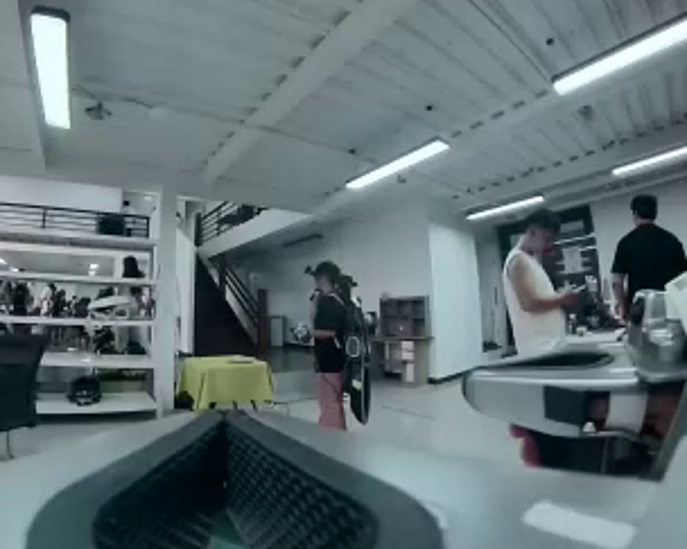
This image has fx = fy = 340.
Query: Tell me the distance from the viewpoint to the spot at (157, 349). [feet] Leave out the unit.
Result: 11.0
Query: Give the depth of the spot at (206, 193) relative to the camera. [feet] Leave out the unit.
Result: 13.3
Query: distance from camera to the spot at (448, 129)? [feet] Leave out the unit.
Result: 11.6
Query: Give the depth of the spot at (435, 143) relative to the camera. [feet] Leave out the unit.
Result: 9.8
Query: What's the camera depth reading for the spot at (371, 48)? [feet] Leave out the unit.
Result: 7.3
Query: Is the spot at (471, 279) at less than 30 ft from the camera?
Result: Yes
